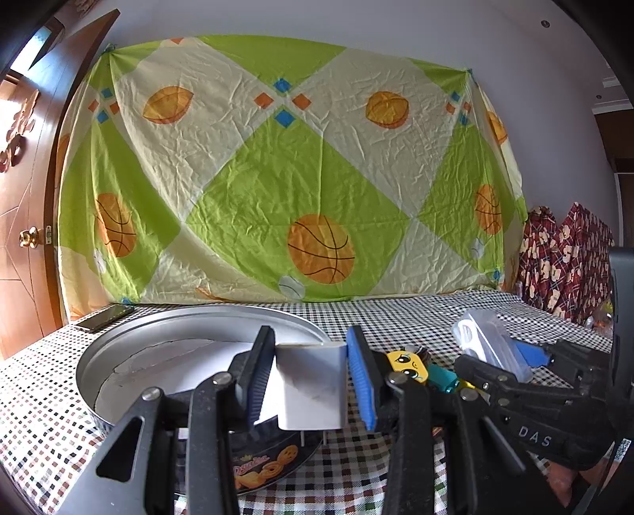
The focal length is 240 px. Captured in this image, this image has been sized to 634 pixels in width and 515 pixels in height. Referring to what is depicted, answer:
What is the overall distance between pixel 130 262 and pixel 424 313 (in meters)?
0.690

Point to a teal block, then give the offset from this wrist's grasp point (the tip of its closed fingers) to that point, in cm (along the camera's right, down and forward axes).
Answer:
[442,380], offset (13.4, 7.6, 6.9)

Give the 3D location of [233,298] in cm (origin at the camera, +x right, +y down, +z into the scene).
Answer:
(-18.1, 6.5, 55.0)

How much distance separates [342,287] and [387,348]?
244 mm

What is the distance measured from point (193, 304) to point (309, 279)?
286 millimetres

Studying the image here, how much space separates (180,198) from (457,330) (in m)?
0.550

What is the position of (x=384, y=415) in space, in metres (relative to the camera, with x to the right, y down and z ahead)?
(0.023, 0.044, 0.062)

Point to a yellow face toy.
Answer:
(406, 367)

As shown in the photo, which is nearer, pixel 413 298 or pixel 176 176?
pixel 176 176

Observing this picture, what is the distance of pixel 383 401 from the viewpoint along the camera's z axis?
6.8cm

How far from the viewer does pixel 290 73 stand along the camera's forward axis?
451mm

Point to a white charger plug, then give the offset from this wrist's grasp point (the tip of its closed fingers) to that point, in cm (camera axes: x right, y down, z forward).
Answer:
(313,386), offset (0.2, 2.1, -2.2)

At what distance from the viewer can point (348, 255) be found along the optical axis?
549 millimetres

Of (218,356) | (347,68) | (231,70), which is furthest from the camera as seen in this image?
(347,68)

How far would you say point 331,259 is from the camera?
54.4 centimetres

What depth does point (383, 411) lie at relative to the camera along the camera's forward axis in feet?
0.210

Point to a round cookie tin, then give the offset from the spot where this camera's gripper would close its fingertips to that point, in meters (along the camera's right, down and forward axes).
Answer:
(119, 349), offset (-0.239, 0.064, 0.093)

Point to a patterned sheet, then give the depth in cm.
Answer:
(285,178), 49.5 cm

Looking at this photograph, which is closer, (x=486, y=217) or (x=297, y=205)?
(x=297, y=205)

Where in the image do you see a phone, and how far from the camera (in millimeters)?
(105, 317), 382 millimeters

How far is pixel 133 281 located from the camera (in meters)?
0.465

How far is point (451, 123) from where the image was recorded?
0.534 m

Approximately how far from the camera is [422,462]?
0.039 metres
